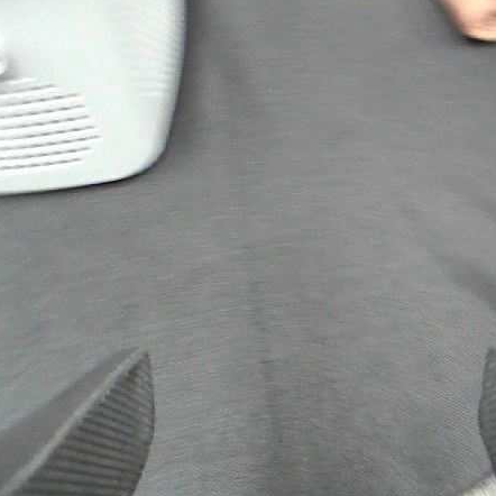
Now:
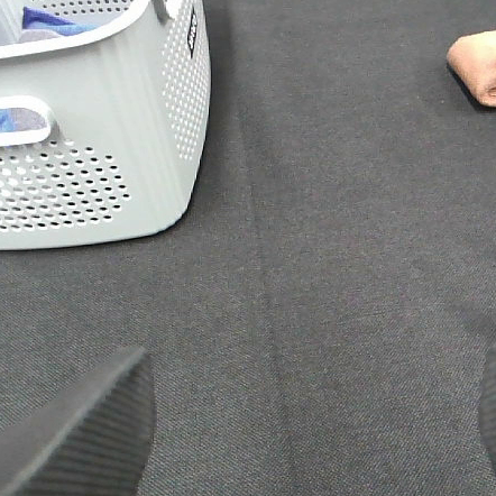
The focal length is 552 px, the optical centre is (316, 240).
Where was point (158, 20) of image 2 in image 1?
out of view
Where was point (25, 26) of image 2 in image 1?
out of view
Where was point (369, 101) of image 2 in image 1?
[356, 33]
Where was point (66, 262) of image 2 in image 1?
[31, 207]
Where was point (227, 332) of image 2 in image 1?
[206, 284]
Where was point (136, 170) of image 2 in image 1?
[105, 109]
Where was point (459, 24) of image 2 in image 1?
out of view
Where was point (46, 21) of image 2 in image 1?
out of view
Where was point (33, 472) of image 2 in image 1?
on the gripper
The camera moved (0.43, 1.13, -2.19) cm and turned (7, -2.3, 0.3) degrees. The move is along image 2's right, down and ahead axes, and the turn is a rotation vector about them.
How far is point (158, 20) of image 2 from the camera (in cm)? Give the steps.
Match in image 1: out of view, so can't triangulate
Depth ≈ 40.6 cm
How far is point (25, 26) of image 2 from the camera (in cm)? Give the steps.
Match in image 1: out of view, so can't triangulate
Depth ≈ 62.6 cm
